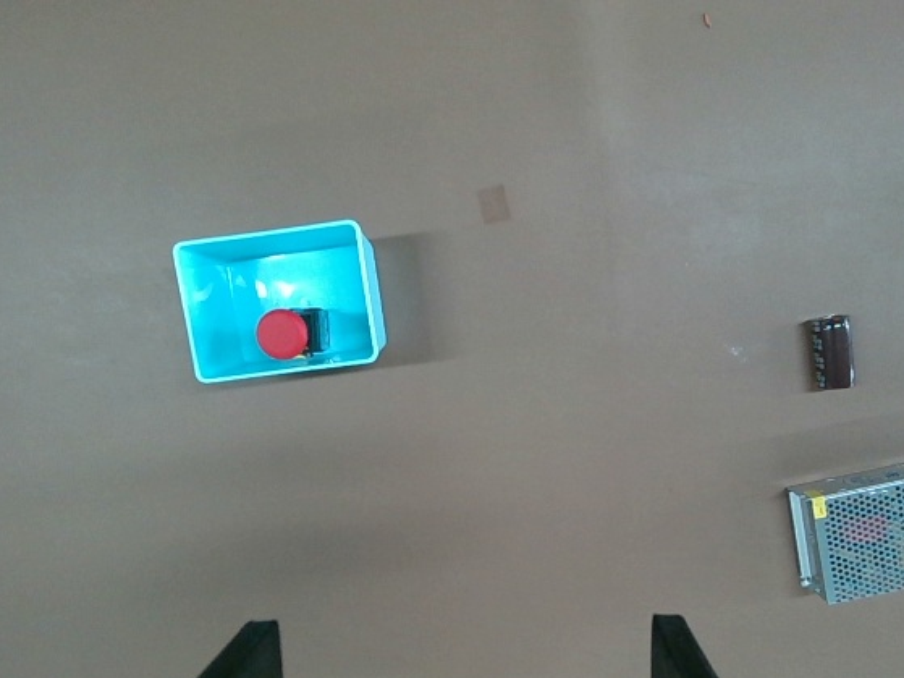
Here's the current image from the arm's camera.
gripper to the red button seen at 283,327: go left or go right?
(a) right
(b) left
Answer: (b)
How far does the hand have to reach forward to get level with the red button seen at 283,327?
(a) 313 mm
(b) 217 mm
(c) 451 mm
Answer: (a)
